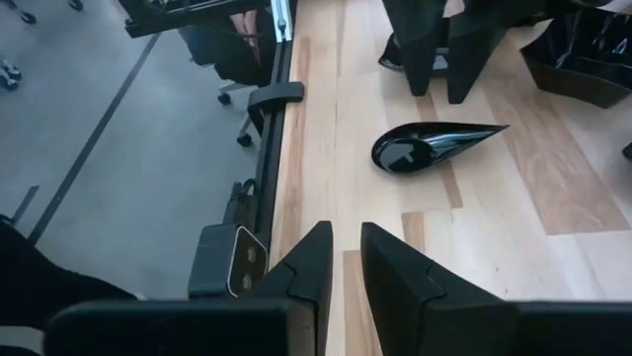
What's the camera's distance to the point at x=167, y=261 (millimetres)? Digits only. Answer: 1311
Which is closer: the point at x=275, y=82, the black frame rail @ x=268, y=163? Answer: black frame rail @ x=268, y=163
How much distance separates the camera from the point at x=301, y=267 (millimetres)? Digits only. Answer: 71
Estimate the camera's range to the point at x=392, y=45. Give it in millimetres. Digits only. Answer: 321
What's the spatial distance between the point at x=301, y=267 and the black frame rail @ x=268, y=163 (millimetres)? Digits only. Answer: 239
